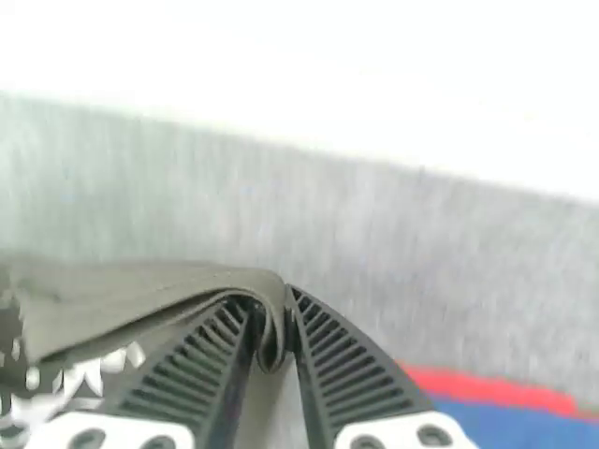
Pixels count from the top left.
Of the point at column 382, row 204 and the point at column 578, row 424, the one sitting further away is the point at column 382, row 204.
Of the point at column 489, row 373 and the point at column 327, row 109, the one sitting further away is the point at column 327, row 109.
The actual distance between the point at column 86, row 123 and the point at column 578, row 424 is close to 50.3cm.
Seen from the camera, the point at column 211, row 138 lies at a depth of 43.3cm.
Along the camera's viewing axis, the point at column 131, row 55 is 39.8cm out.
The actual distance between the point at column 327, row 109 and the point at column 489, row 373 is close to 28.6cm.
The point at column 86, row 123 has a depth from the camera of 42.0cm.
